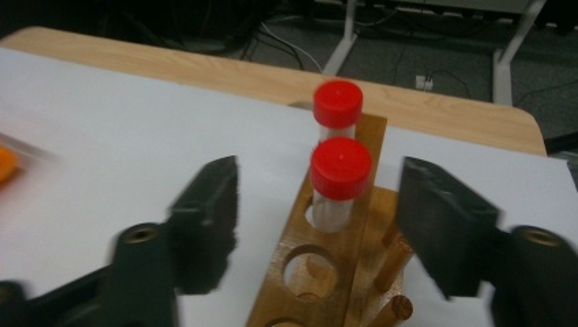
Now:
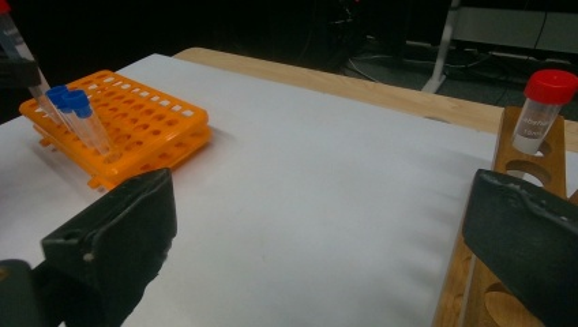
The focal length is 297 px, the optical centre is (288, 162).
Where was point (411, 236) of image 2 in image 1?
[250, 268]
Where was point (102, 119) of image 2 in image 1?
out of view
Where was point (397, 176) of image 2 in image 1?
[247, 188]
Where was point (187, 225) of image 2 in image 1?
out of view
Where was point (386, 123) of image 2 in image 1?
[245, 118]
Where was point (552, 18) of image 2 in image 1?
out of view
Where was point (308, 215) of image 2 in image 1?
hidden
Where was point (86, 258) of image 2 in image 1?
on the gripper
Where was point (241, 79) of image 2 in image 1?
[82, 73]
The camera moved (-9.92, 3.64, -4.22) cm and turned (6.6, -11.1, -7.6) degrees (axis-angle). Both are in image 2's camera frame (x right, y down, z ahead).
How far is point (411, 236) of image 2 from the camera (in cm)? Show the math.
Match in image 1: (250, 268)
Lens distortion: small
Without the rotation = (250, 268) rotated by (-6.6, 11.1, 7.6) degrees = (291, 305)
Disparity in x = 291 - 411 = -120 px
Pixels from centre = 291 - 288 = 3 px
Depth = (focal length × move right - pixels from centre × move ahead) / disparity = (297 × (-9.92) - 3 × (-4.22)) / (-120) = (-2946.24 - (-12.66)) / (-120) = -2933.58 / (-120) = 24.4 cm
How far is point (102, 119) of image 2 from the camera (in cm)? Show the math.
Match in image 1: out of view, so can't triangulate
Estimated depth ≈ 34.1 cm
